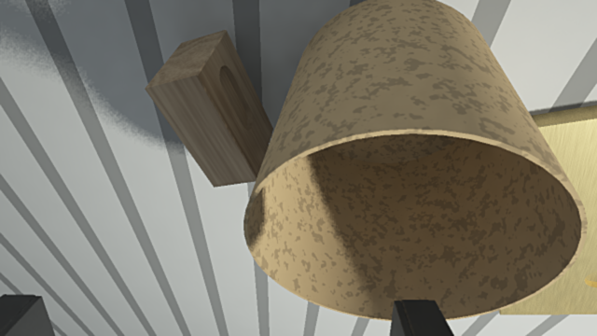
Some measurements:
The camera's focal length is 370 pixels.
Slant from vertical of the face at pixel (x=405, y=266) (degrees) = 2 degrees
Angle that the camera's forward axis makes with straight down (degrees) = 45 degrees
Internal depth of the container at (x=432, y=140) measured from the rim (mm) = 93 millimetres
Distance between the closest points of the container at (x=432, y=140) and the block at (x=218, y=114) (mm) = 18 millimetres
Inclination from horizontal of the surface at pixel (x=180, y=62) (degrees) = 90 degrees
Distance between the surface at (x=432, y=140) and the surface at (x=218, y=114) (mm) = 117 millimetres
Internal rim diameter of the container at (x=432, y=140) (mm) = 101 millimetres
